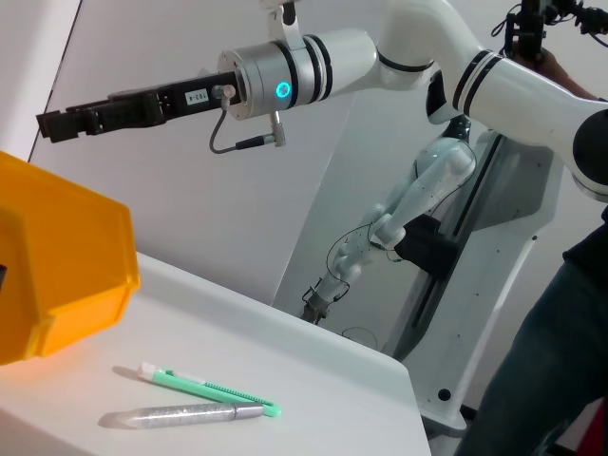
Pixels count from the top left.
Point (507,194) sits 1.91 m from the camera.
The art knife near (209,389) sits 0.49 m from the camera.
The trash can near (57,275) sits 0.51 m from the camera.
